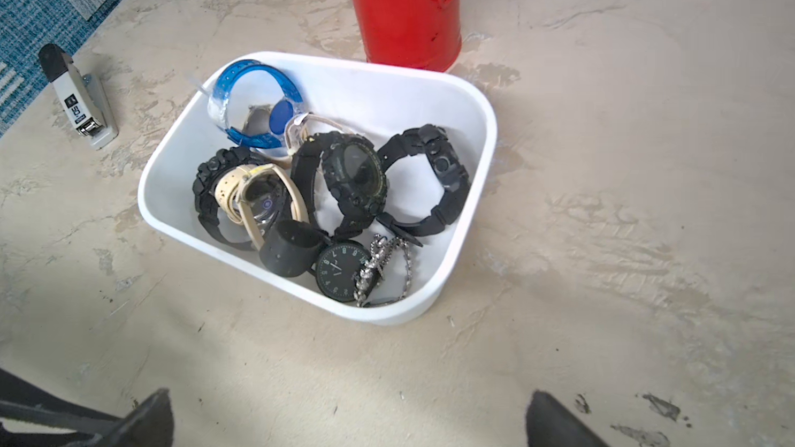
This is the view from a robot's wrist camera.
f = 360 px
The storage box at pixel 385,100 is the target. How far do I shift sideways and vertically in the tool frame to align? right by 26mm, up by 35mm
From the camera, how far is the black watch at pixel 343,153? approx. 234mm
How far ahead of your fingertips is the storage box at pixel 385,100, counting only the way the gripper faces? approx. 231mm
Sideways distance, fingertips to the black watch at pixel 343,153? left by 6mm
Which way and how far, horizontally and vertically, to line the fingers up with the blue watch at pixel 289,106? left by 57mm, up by 23mm
